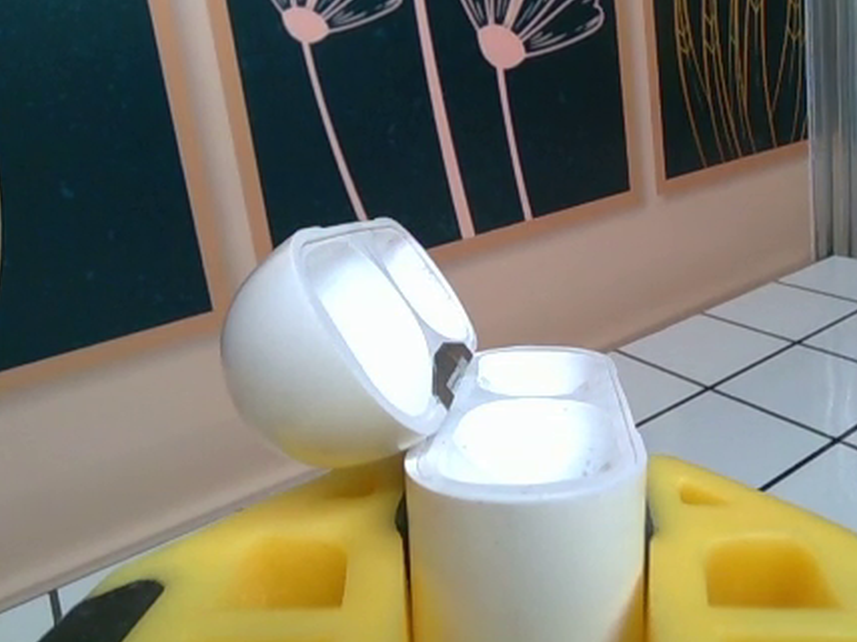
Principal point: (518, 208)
in camera coordinates (x right, y down, z forward), what is the position of the lid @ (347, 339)? use mm. -> (-18, 14, 85)
